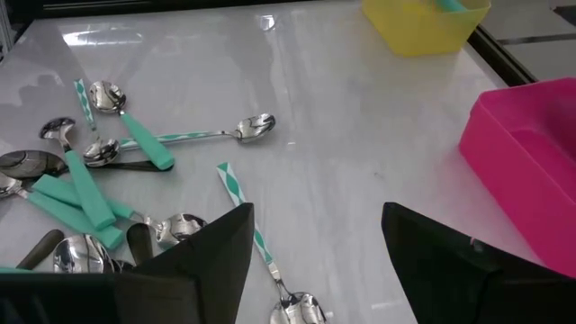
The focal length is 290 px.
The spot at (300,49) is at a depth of 45.0 centimetres.
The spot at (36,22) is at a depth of 49.9 centimetres.
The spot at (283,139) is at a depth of 33.9 centimetres.
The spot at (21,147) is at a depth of 33.0 centimetres.
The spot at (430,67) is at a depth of 42.1 centimetres.
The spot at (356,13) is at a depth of 51.3 centimetres.
